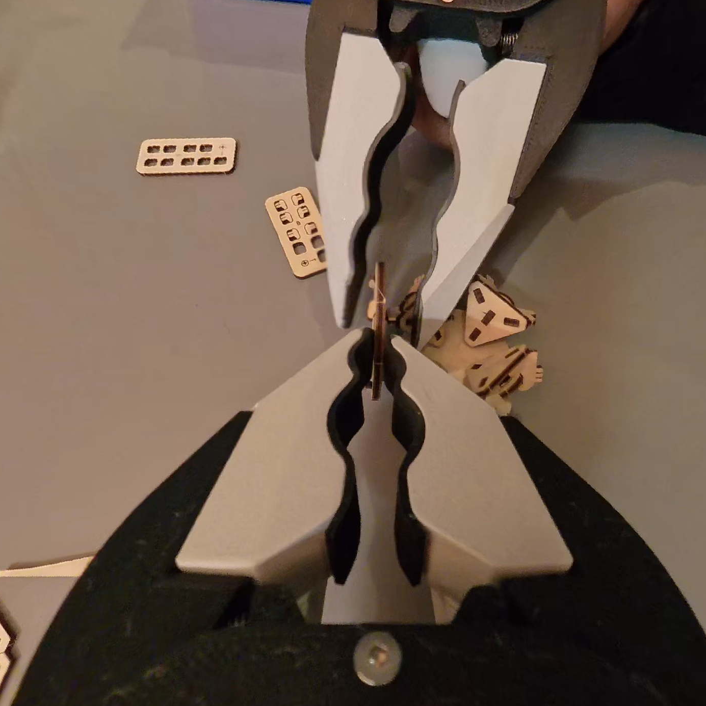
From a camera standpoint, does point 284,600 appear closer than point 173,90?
Yes

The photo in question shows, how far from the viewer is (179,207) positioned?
23.9 cm

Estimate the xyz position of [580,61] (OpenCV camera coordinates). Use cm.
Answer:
(7.0, -8.8, 12.4)

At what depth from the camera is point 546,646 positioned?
0.047 m

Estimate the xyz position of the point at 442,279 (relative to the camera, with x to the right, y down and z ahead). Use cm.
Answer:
(3.4, -2.7, 15.1)

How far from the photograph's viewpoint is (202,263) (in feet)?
0.732

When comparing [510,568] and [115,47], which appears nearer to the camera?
[510,568]

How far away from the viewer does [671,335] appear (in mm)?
185

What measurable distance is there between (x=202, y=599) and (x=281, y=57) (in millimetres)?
315

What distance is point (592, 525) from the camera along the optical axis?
6.6cm

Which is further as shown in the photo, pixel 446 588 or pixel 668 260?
pixel 668 260

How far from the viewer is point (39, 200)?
0.812ft

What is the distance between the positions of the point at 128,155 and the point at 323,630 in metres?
0.282

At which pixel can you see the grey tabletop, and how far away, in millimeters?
[55,312], 218 millimeters

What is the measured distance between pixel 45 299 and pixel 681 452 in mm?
309

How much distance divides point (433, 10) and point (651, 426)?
0.591 ft

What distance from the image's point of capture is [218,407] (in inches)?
7.54

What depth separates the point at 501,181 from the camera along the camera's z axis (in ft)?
0.452
